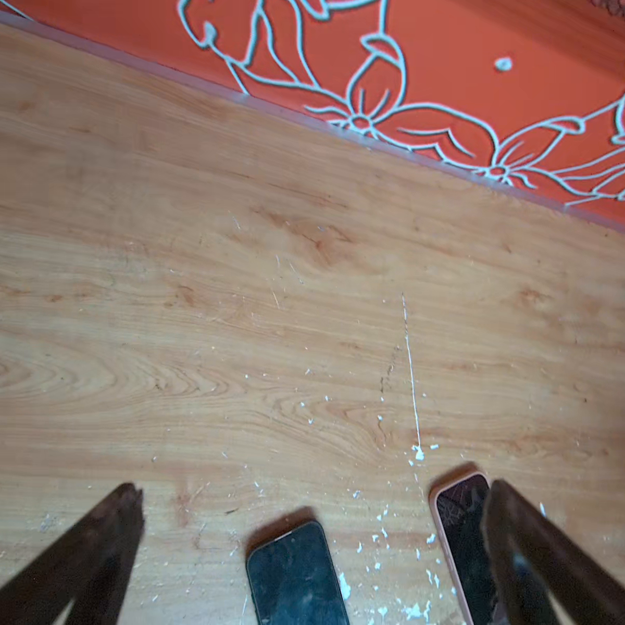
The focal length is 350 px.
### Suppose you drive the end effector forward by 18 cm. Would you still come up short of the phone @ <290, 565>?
no

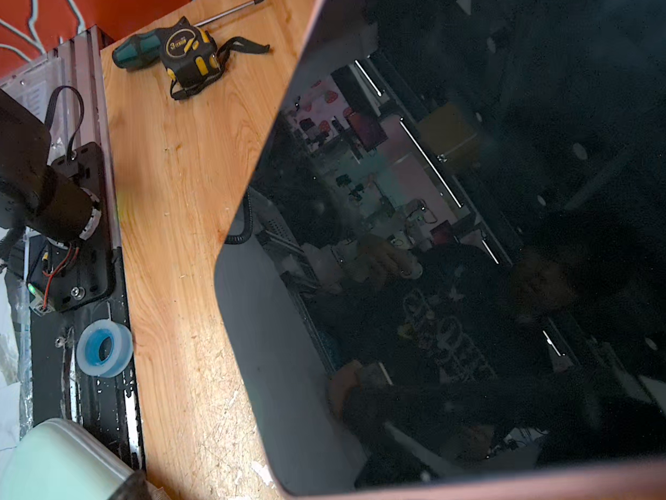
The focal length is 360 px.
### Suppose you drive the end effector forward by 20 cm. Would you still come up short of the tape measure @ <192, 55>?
yes

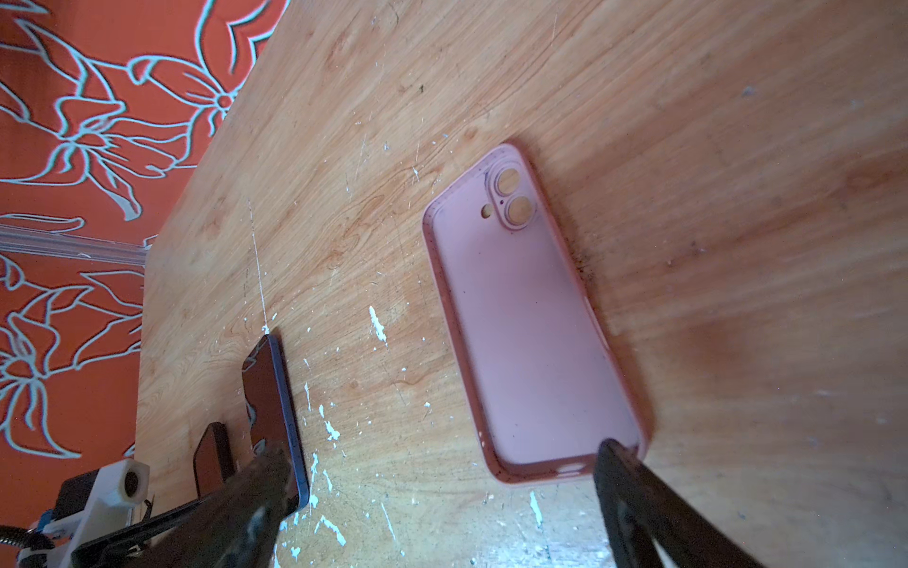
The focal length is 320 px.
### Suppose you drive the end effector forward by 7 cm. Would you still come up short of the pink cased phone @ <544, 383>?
no

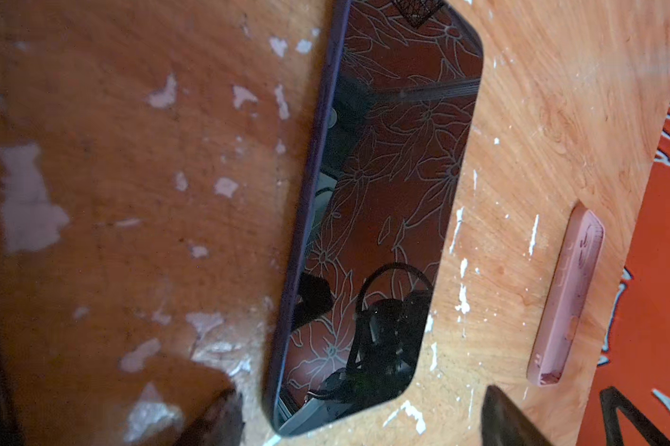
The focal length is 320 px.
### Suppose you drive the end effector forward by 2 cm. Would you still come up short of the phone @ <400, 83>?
yes

